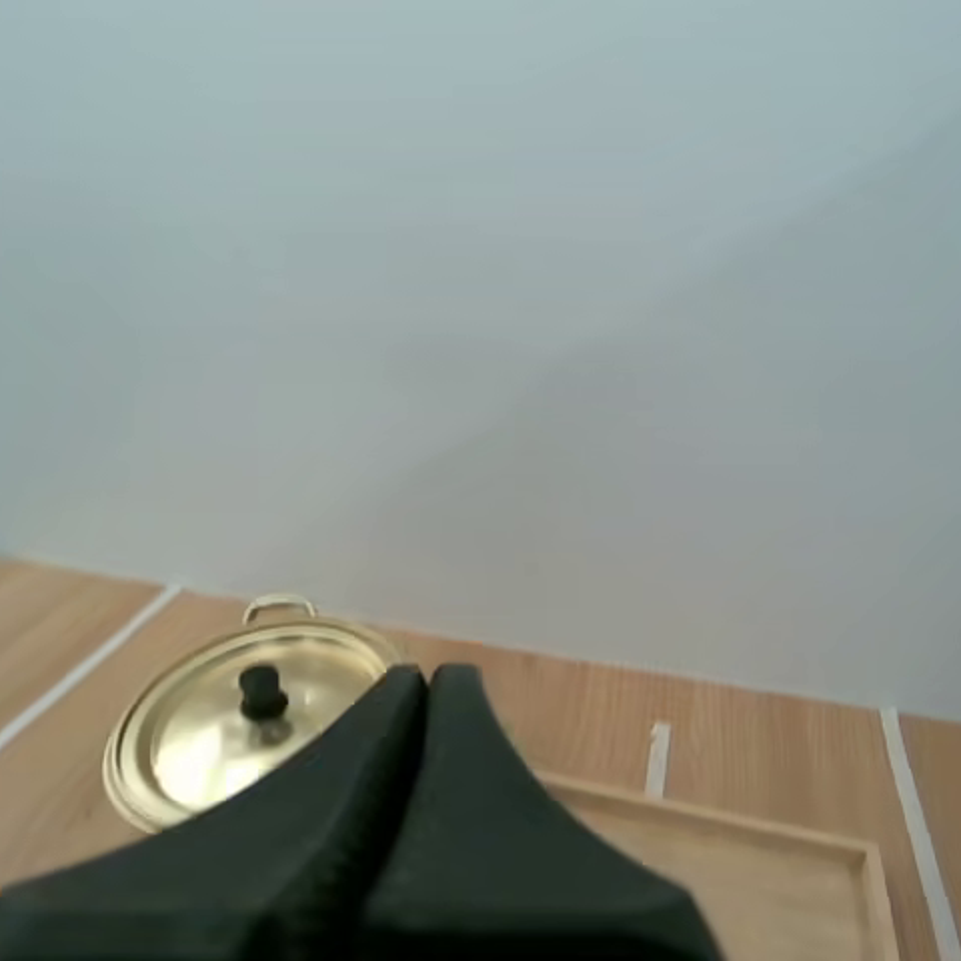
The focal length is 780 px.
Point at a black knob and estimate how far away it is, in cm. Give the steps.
Pixel: (263, 701)
Endpoints: (261, 665), (265, 718)
Size in pixels = sqrt((265 - 261)**2 + (718 - 665)**2) = 53 px
Real size ~ 3.1 cm
Depth = focal length * real size / size in pixels = 780 * 3.1 / 53 = 45.6 cm
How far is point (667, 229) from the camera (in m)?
0.473
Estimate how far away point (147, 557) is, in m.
0.708
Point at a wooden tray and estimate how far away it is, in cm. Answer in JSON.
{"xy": [783, 891], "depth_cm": 43.4}
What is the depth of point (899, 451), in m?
0.498
